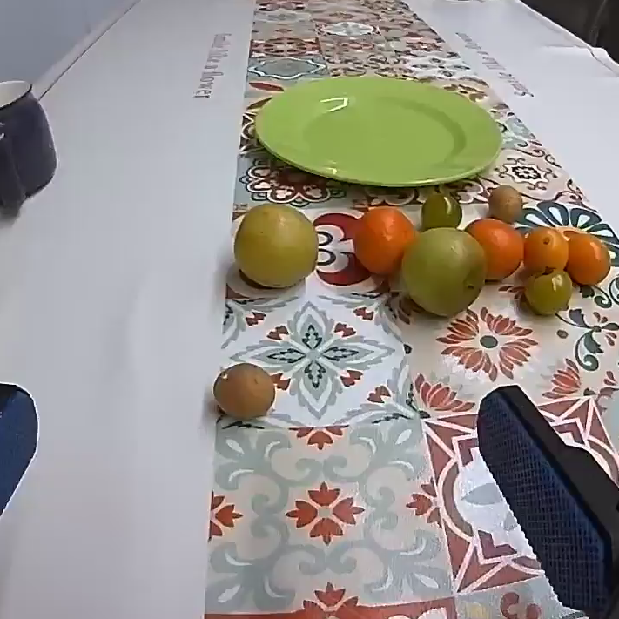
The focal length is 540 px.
Input: Camera-relative depth: does the green plate at (357,131) move closer or farther to get to the small brown round fruit at (245,390)?
Output: closer
Input: To end up at the green plate at (357,131), should the small brown round fruit at (245,390) be nudged left or right?
Output: right
Input: Based on the photo, is the small brown round fruit at (245,390) narrow enough to grip with fingers that open to 3 in? True or false?
Output: true
